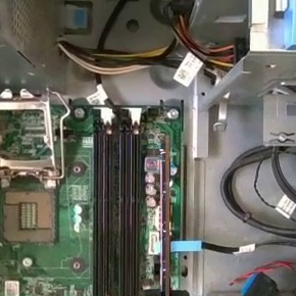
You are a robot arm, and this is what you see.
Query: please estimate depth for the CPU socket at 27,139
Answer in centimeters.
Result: 31 cm
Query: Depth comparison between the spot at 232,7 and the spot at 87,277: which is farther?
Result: The spot at 87,277
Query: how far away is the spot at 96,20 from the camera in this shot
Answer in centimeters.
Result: 33 cm
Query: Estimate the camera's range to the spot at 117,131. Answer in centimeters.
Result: 31 cm
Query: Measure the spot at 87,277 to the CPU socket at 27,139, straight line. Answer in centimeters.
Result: 12 cm
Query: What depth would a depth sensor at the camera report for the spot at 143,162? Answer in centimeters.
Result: 31 cm
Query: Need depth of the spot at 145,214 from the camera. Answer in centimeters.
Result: 31 cm
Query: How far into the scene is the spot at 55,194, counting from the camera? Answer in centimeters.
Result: 31 cm
